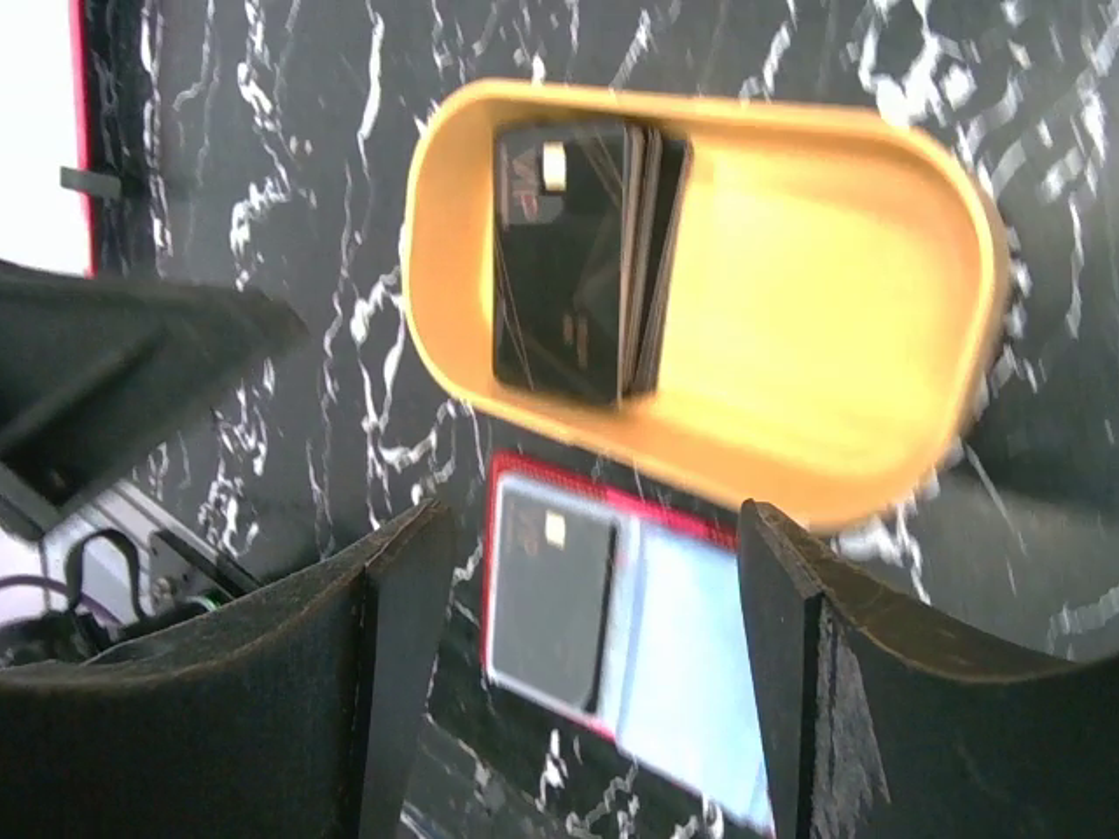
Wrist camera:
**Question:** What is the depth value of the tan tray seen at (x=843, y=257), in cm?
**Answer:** Maybe 21.9 cm.

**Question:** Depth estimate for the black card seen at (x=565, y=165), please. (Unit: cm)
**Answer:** Depth: 23.6 cm.

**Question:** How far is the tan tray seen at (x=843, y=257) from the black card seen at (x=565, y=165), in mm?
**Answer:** I'd say 90 mm.

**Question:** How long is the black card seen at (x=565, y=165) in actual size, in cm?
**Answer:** Estimated 8.6 cm.

